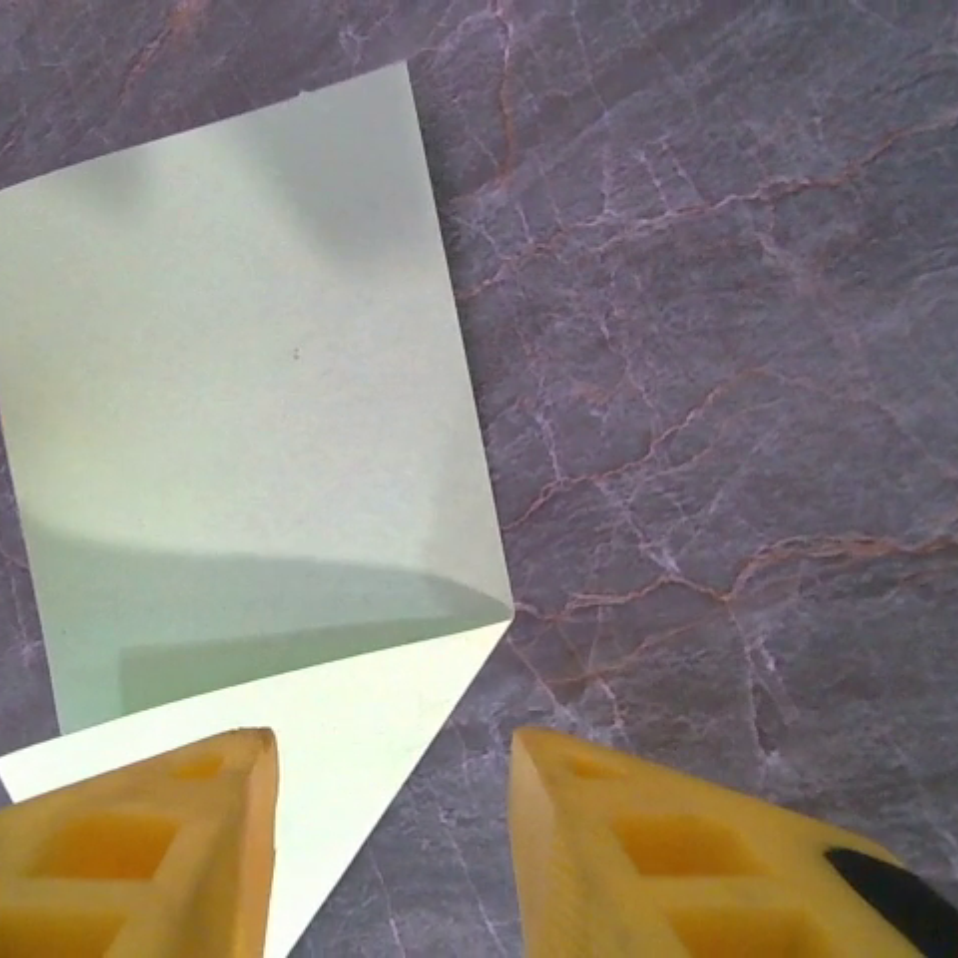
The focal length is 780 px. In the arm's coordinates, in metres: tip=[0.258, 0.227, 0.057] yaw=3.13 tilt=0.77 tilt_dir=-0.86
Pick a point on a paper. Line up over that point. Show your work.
Paper: at (226, 380)
Spot straight below the gripper: (535, 706)
Gap right in the picture ≈ -0.060 m
Gap up in the picture ≈ 0.059 m
Picture right, in the arm's axes = (cos(yaw), sin(yaw)) = (cos(3.13), sin(3.13)) = (-1.000, 0.012)
Picture up, in the arm's axes = (-sin(yaw), cos(yaw)) = (-0.012, -1.000)
Move = gap right × picture right + gap up × picture up = -0.060 × (-1.000, 0.012) + 0.059 × (-0.012, -1.000) = (0.059, -0.060) m
Goal = tip + move = (0.258, 0.227) + (0.059, -0.060) = (0.317, 0.167) m
Distance to move = √(0.059² + (-0.060)²) = 0.084 m
Lined up before the move (within 0.02 m)? 0.084 ≥ 0.02, so no
